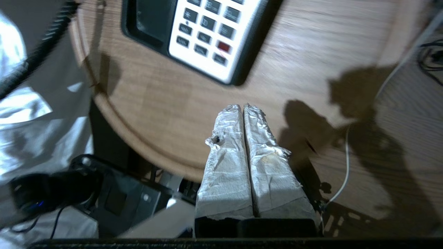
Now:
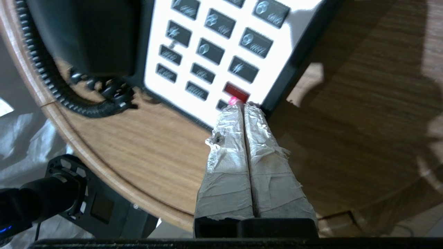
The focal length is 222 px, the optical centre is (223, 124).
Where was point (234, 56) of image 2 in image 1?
[220, 24]
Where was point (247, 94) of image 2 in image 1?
[229, 46]
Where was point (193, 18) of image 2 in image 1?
[198, 5]
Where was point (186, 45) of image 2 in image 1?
[194, 22]
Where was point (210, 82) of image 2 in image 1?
[208, 42]
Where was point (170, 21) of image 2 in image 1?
[185, 8]
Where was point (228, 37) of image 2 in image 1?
[217, 13]
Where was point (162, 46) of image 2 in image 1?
[180, 24]
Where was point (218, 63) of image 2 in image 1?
[212, 30]
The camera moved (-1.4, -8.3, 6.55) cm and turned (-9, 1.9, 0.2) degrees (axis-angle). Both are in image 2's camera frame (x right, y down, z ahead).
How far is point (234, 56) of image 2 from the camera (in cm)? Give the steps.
In image 1: (220, 24)
Lens distortion: small
With the camera's turn undone = (220, 24) rotated by (9, -1.9, -0.2) degrees = (212, -22)
Parallax in y = -22 - 56 = -78 px
Pixels from centre = -22 - 124 = -146 px
Depth = (focal length * move down - pixels from centre * move ahead) / parallax = (222 * (-8.3) - (-146) * 6.55) / (-78) = (-1842.6 - (-956.3)) / (-78) = -886.3 / (-78) = 11.4 cm
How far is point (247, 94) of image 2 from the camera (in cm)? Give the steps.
In image 1: (229, 46)
Lens distortion: small
With the camera's turn undone = (229, 46) rotated by (9, -1.9, -0.2) degrees = (221, 4)
Parallax in y = 4 - 94 = -90 px
Pixels from centre = 4 - 124 = -120 px
Depth = (focal length * move down - pixels from centre * move ahead) / parallax = (222 * (-8.3) - (-120) * 6.55) / (-90) = (-1842.6 - (-786)) / (-90) = -1056.6 / (-90) = 11.7 cm
